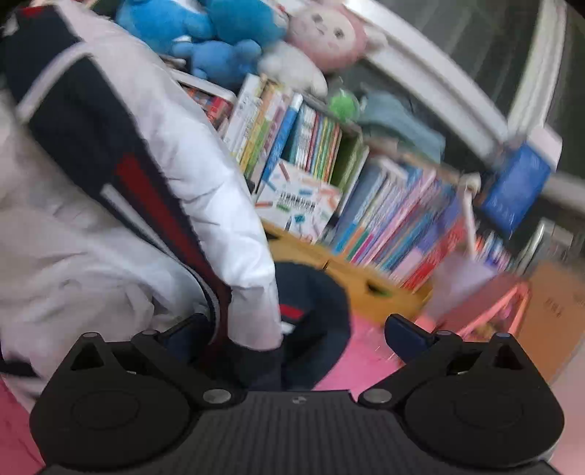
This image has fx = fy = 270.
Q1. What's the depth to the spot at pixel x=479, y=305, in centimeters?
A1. 35.1

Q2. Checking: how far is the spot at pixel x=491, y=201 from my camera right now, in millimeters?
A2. 445

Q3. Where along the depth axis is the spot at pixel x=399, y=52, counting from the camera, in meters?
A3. 0.477

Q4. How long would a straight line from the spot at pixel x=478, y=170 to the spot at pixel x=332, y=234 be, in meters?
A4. 0.481

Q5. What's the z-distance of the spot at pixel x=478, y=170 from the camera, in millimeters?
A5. 597

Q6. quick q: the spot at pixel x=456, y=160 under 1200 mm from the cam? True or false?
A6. True

